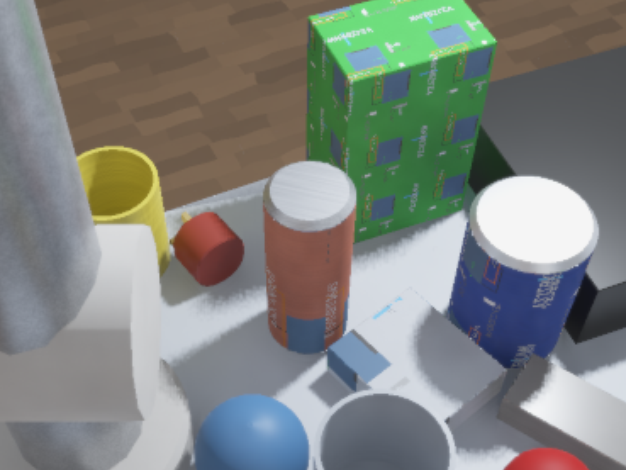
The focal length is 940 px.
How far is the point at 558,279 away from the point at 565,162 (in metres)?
0.139

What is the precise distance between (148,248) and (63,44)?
145.0cm

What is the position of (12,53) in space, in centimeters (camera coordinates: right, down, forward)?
(-10.0, -6.1, 31.1)

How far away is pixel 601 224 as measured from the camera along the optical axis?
0.614 meters

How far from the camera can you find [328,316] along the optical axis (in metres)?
0.585

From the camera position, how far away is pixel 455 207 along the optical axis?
69.4 centimetres

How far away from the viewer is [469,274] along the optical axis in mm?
568

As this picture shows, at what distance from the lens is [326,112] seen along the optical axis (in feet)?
2.020

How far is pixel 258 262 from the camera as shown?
2.189ft

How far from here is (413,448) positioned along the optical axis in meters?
0.537

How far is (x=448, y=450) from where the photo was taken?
0.487m

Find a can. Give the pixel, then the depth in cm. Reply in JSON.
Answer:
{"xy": [307, 255], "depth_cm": 53.3}

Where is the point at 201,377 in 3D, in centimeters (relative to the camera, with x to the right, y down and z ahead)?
(-7.3, 9.3, 60.5)
